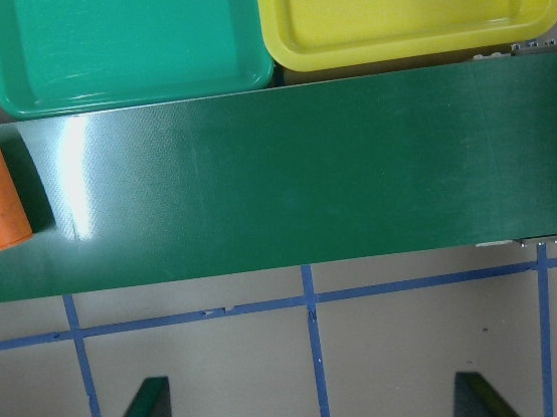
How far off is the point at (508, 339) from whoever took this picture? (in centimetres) 48.8 cm
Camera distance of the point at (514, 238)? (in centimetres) 39.1 cm
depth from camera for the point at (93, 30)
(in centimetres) 42.9 cm
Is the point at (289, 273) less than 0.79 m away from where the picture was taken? Yes
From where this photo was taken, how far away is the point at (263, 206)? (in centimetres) 38.8 cm
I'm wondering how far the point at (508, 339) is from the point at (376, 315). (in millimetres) 142 mm
